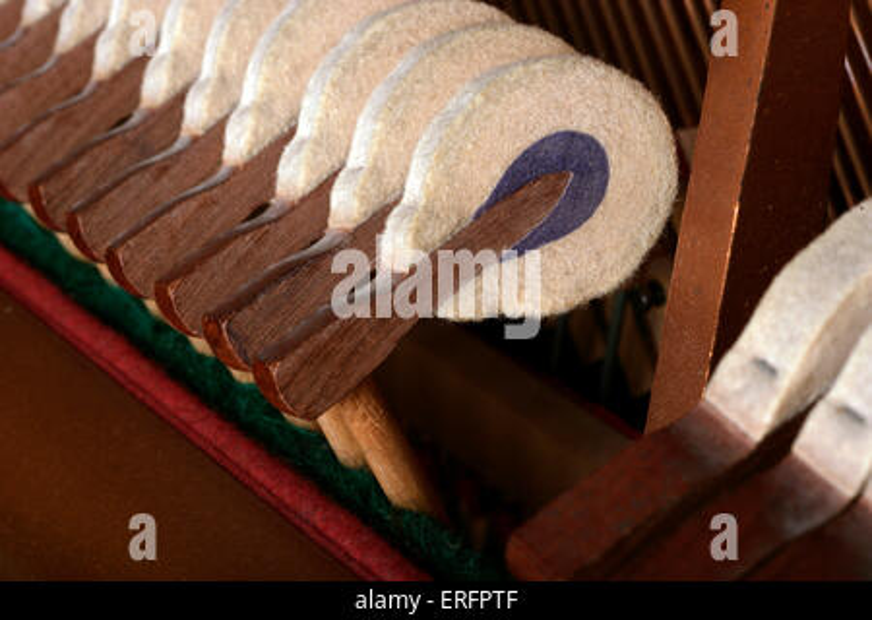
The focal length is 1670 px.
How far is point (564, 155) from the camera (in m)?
0.278
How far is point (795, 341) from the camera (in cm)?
23.3
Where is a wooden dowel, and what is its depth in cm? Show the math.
Location: (388, 452)
Edges: (351, 394), (436, 518)
Apparent size = √((436 − 351)² + (518 − 394)²) = 150 px
Actual size ≈ 3.0 cm
Distance = focal length × actual size ÷ apparent size = 1670 × 3.0 ÷ 150 = 33.4 cm
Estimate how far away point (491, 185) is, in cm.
27.0
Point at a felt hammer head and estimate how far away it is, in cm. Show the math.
Location: (524, 152)
Edges: (380, 245), (671, 132)
Apparent size = √((671 − 380)² + (245 − 132)²) = 312 px
Actual size ≈ 5.2 cm
Distance = focal length × actual size ÷ apparent size = 1670 × 5.2 ÷ 312 = 27.8 cm
